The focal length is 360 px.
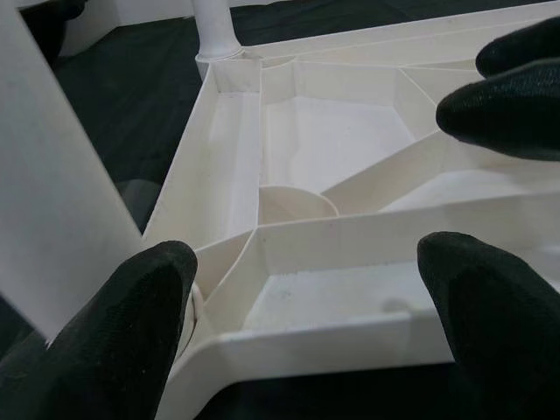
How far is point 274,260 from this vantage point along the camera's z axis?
7.01 inches

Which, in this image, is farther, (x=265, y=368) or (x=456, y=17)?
(x=456, y=17)

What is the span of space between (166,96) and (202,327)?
0.325 metres

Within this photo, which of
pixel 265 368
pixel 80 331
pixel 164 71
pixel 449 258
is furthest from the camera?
pixel 164 71

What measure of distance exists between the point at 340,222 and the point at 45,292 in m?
0.116

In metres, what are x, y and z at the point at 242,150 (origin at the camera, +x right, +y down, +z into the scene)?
(-0.036, -0.049, 0.297)

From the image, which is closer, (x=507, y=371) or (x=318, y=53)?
(x=507, y=371)

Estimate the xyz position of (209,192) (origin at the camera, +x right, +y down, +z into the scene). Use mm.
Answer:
(-55, -12, 256)

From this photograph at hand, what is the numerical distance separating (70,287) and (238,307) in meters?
0.079

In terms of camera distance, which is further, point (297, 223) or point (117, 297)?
point (297, 223)

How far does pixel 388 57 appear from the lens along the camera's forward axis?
353mm

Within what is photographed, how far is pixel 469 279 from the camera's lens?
78 millimetres

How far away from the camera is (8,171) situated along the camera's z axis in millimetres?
75

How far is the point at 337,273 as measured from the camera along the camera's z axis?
18.0 centimetres

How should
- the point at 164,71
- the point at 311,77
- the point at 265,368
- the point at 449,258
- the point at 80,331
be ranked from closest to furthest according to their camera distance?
1. the point at 80,331
2. the point at 449,258
3. the point at 265,368
4. the point at 311,77
5. the point at 164,71

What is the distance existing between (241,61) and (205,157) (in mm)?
138

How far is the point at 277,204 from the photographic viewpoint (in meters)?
0.197

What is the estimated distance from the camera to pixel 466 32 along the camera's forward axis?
35.0cm

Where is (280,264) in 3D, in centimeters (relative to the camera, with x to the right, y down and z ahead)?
(-0.3, 2.8, 18.0)

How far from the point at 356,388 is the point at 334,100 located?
10.67 inches

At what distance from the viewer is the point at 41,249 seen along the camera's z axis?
0.085m

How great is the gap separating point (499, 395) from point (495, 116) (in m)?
0.075

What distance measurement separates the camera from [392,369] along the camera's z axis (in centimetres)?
13.7
